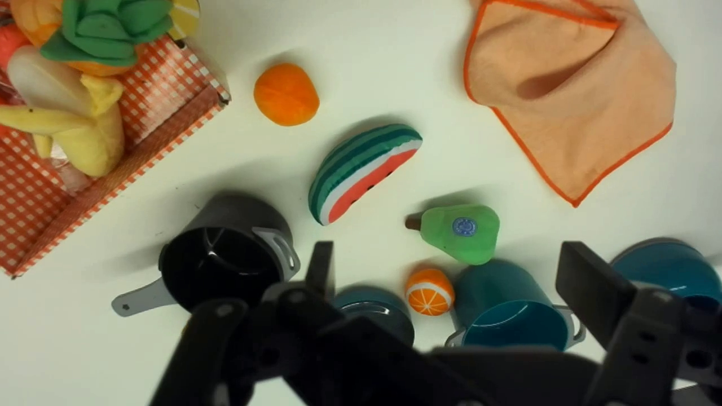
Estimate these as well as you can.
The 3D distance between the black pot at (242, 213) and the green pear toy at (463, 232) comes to 8.5in.
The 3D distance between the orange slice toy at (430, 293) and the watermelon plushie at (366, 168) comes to 7.0in.
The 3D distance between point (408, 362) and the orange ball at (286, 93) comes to 12.1in.
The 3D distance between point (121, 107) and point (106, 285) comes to 8.8in.
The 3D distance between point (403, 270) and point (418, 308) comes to 1.9in.
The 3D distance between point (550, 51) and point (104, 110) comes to 15.0in.
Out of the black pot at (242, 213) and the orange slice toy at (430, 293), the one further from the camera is the orange slice toy.
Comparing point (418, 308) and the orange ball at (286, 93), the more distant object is point (418, 308).
